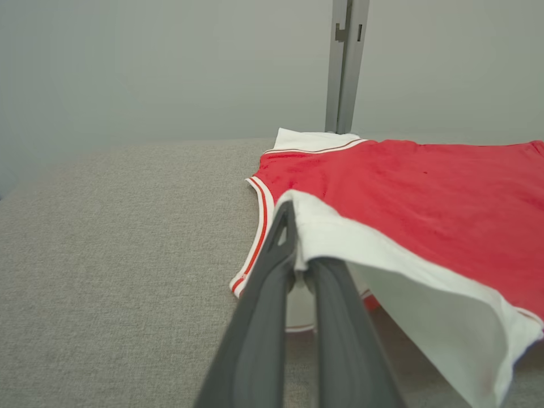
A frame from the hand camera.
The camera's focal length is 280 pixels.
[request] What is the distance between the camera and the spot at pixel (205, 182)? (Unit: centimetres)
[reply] 34.3 cm
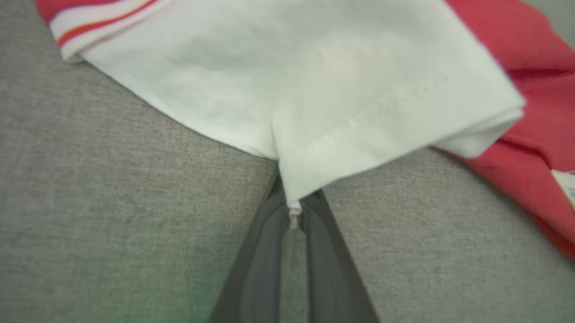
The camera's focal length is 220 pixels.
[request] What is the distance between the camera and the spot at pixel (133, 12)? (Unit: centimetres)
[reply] 7.9 cm
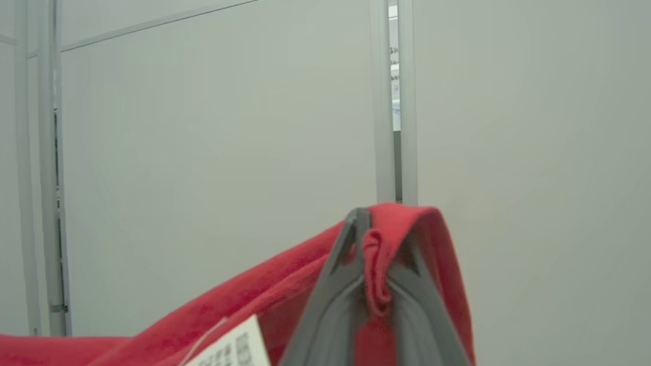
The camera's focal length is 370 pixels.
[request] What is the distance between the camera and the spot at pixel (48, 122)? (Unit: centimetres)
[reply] 110.5 cm
